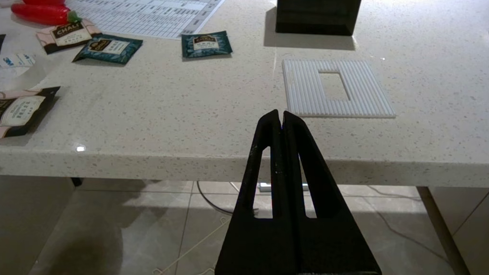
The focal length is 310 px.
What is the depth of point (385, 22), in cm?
58.1
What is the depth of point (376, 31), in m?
0.551
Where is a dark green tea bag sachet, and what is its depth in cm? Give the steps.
Position in the image: (202, 45)
Opposite edges: (182, 46), (229, 42)
Span in the image = sqrt((229 - 182)^2 + (46 - 42)^2) = 47 px
Physical span: about 7.3 cm
Distance = focal length * physical span / span in the image = 310 * 7.3 / 47 = 48.1 cm
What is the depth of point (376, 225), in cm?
122.9
